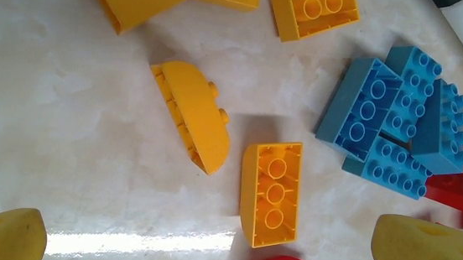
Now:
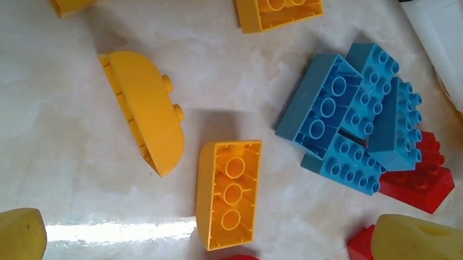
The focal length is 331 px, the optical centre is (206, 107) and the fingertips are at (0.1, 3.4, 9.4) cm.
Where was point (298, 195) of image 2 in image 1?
[340, 198]
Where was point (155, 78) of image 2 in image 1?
[202, 84]
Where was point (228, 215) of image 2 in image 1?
[271, 214]
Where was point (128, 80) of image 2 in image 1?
[178, 86]
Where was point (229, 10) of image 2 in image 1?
[268, 20]
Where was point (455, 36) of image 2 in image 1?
out of view
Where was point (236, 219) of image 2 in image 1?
[278, 218]
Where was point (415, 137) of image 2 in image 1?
[462, 139]
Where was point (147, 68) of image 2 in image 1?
[195, 75]
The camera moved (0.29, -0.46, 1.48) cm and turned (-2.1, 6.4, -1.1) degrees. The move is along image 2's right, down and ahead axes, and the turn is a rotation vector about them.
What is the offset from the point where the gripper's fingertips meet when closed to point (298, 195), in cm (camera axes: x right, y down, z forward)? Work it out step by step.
In image 1: (340, 198)
Lens distortion: small
Without the rotation = (340, 198) rotated by (2.1, -6.4, 1.1) degrees = (296, 184)
Shift in y = 184 - 195 = -11 px
Pixels from centre = 184 - 107 = 77 px
Depth = (focal length * move down - pixels from centre * move ahead) / shift = (331 * (-0.46) - 77 * 1.48) / (-11) = (-152.26 - 113.96) / (-11) = -266.22 / (-11) = 24.2 cm
Right of the camera = (x - centre x) * depth / focal length = (298 - 206) * 24.2 / 331 = 6.7 cm
Down from the camera = (y - centre y) * depth / focal length = (195 - 107) * 24.2 / 331 = 6.4 cm
Offset = (right, down, depth) - fingertips = (6.7, 6.4, 24.2) - (0.1, 3.4, 9.4) = (6.6, 3.0, 14.8) cm
Between the fingers? no
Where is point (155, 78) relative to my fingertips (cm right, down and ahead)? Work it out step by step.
In image 1: (202, 84)
Lens distortion: small
Without the rotation = (202, 84) rotated by (2.1, -6.4, 1.1) degrees = (165, 71)
Shift in x = 165 - 155 = 10 px
Pixels from centre = 165 - 206 = -41 px
Depth = (focal length * move right - pixels from centre * move ahead) / shift = (331 * 0.29 - (-41) * 1.48) / 10 = (95.99 - (-60.68)) / 10 = 156.67 / 10 = 15.7 cm
Right of the camera = (x - centre x) * depth / focal length = (155 - 206) * 15.7 / 331 = -2.4 cm
Down from the camera = (y - centre y) * depth / focal length = (78 - 107) * 15.7 / 331 = -1.4 cm
Offset = (right, down, depth) - fingertips = (-2.4, -1.4, 15.7) - (0.1, 3.4, 9.4) = (-2.5, -4.8, 6.3) cm
Between the fingers? no
